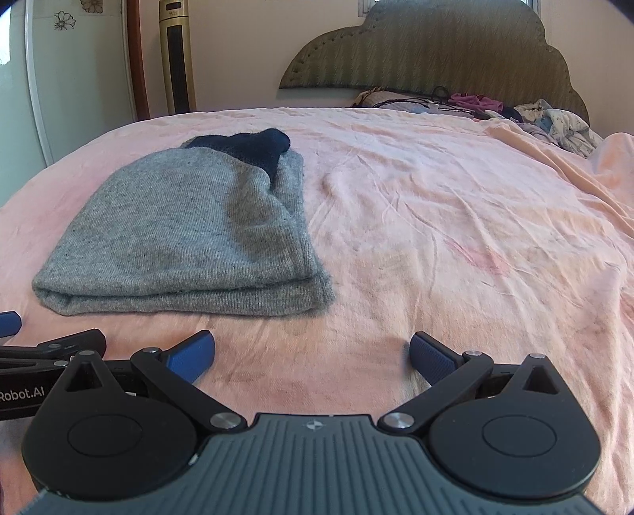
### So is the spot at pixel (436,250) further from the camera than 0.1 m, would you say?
Yes.

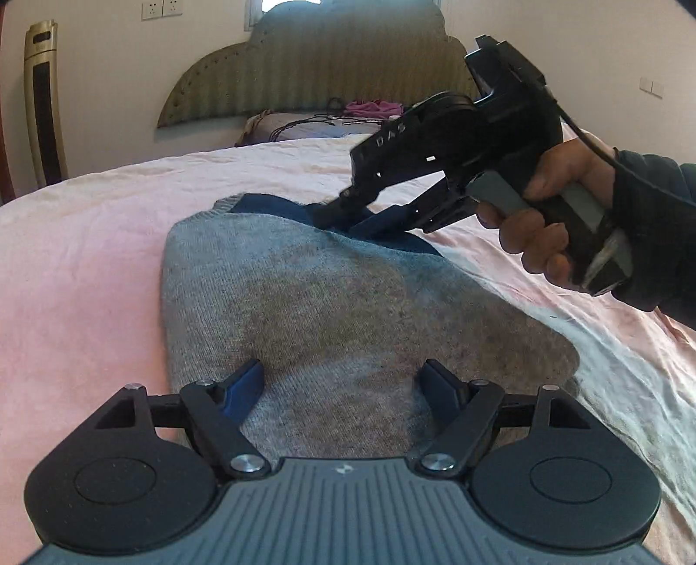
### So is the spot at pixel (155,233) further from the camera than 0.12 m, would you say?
Yes.

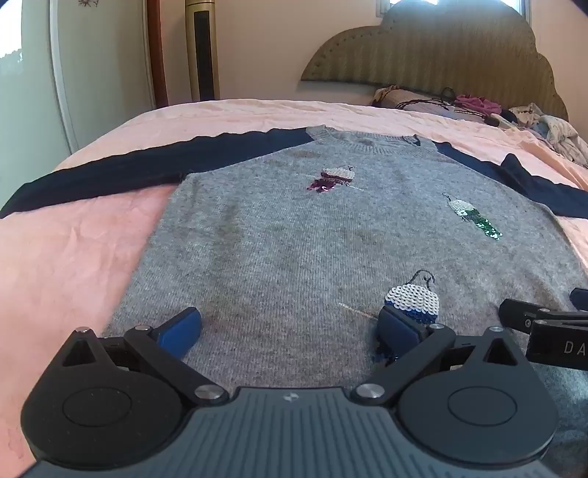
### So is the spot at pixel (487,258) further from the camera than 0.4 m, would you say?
No.

